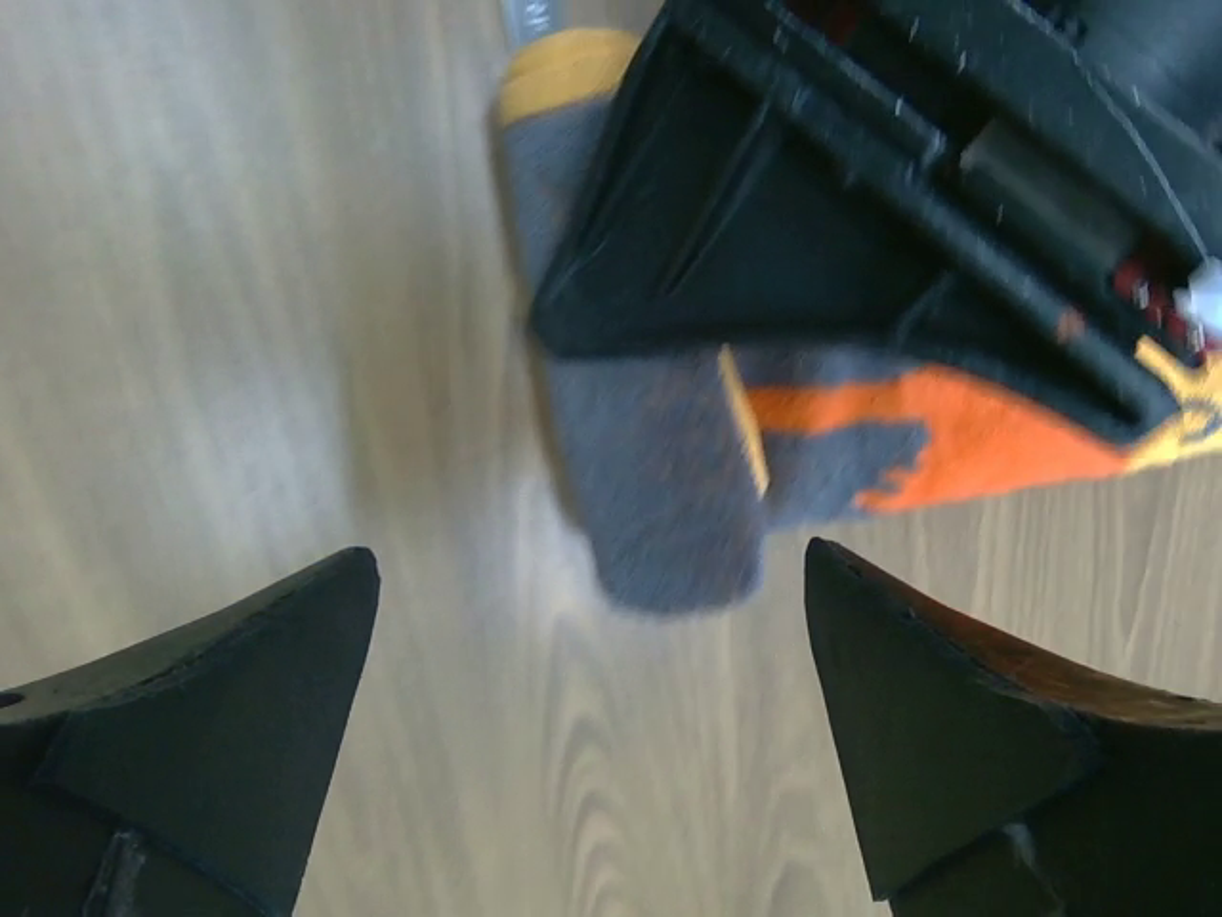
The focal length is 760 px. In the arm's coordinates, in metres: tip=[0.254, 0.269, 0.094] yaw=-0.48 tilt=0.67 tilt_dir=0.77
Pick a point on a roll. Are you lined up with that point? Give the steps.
Roll: pixel (659, 505)
Spot straight below the gripper: (540, 477)
Gap right in the image ≈ 0.022 m
Gap up in the image ≈ 0.003 m
Image right, in the arm's axes = (cos(yaw), sin(yaw)) = (cos(-0.48), sin(-0.48)) = (0.887, -0.462)
Image up, in the arm's axes = (-sin(yaw), cos(yaw)) = (0.462, 0.887)
Move = gap right × image right + gap up × image up = 0.022 × (0.887, -0.462) + 0.003 × (0.462, 0.887) = (0.021, -0.008) m
Goal = tip + move = (0.254, 0.269) + (0.021, -0.008) = (0.275, 0.261) m
Distance to move = √(0.021² + (-0.008)²) = 0.022 m
Lined up (within 0.02 m)? 0.022 ≥ 0.02, so no
